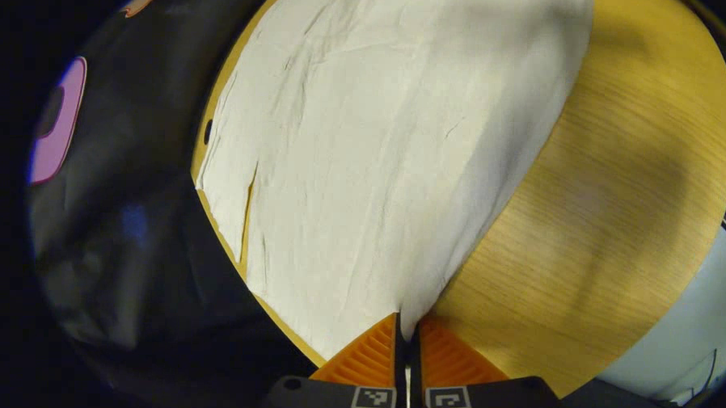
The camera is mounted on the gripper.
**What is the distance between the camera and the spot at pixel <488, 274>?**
4.3 in.

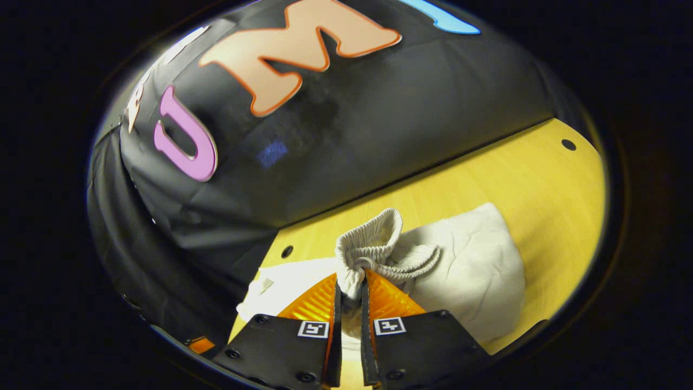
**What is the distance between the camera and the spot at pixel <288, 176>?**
14.1 in.

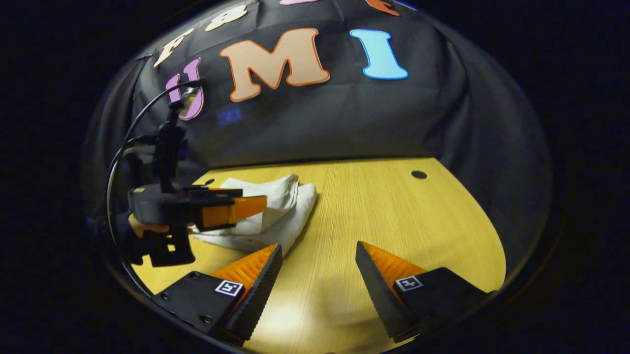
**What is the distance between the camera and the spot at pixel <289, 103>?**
18.8 in.

